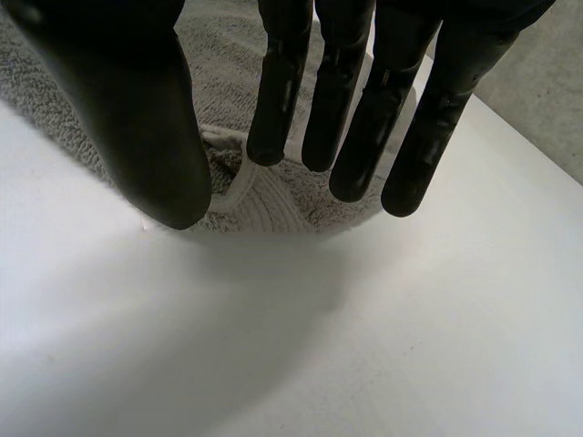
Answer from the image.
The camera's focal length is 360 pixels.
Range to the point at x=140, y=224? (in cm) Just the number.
16.2

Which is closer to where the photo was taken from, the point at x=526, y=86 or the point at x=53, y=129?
point at x=53, y=129

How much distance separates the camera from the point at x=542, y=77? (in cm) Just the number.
54.3

